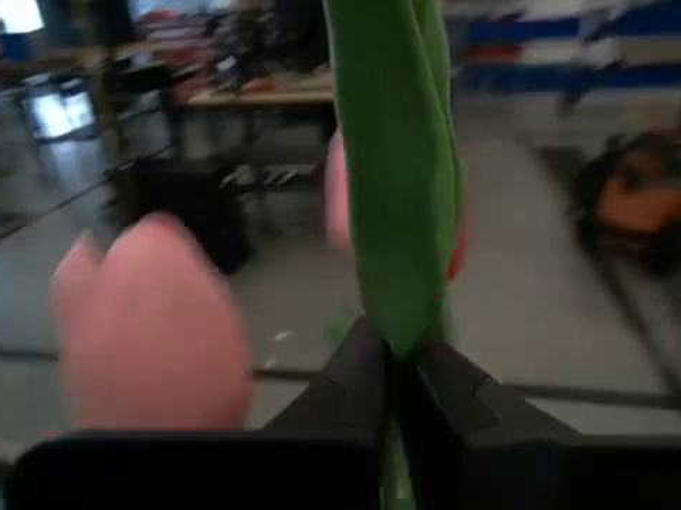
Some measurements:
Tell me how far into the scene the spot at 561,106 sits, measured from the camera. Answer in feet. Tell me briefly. About 15.8 feet.
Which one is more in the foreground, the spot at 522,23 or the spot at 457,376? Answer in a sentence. It's the spot at 457,376.
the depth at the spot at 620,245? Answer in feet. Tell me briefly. About 7.8 feet.
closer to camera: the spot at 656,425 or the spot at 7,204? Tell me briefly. Closer: the spot at 656,425
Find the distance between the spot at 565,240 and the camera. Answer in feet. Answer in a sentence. It's roughly 8.6 feet from the lens.
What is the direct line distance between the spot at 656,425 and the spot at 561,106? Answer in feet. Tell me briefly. ~13.7 feet
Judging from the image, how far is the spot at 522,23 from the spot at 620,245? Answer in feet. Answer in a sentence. They're about 10.3 feet apart.
